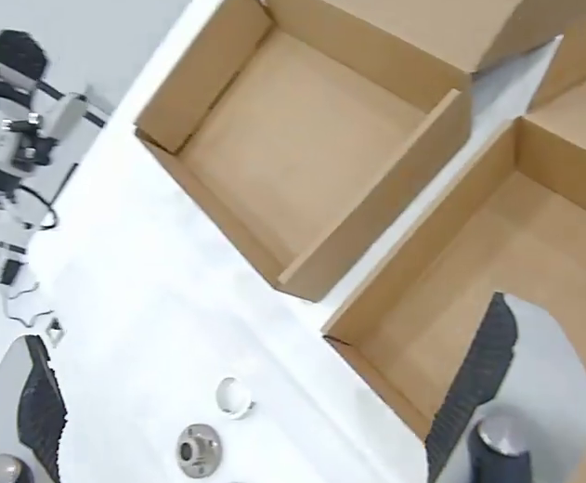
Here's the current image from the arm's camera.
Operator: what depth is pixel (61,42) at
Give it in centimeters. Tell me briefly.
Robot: It's 83.1 cm away.
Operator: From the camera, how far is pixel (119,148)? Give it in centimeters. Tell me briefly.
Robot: Pixel (119,148) sits about 68.1 cm away.
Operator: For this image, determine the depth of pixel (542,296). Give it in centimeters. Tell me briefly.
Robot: It's roughly 34.8 cm from the lens.
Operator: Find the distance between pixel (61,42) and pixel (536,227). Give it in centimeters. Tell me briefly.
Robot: roughly 84.0 cm
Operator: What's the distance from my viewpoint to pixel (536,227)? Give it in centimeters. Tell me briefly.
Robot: That's 36.9 cm.
